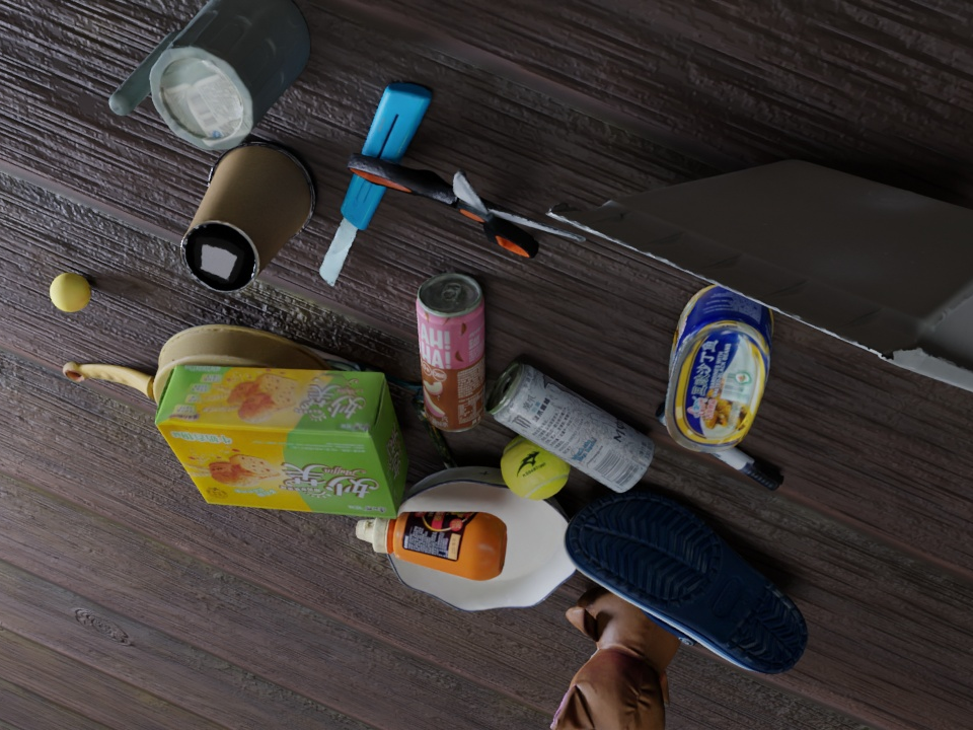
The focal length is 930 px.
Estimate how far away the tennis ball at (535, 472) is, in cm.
88.3
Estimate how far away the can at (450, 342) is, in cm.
82.4
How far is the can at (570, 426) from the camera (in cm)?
83.7
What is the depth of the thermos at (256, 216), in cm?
74.3
